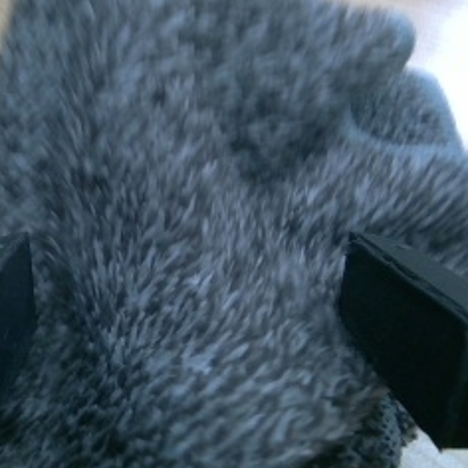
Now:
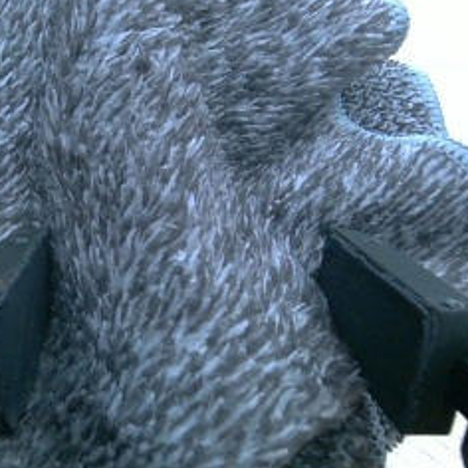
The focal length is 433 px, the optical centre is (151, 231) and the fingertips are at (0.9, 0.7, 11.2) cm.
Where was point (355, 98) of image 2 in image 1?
[366, 106]
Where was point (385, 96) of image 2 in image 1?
[395, 103]
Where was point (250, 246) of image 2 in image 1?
[262, 262]
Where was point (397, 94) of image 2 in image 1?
[407, 100]
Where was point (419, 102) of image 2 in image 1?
[429, 107]
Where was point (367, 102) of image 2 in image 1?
[378, 109]
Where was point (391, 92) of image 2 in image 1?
[401, 99]
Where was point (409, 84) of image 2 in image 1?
[418, 90]
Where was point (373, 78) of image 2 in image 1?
[383, 85]
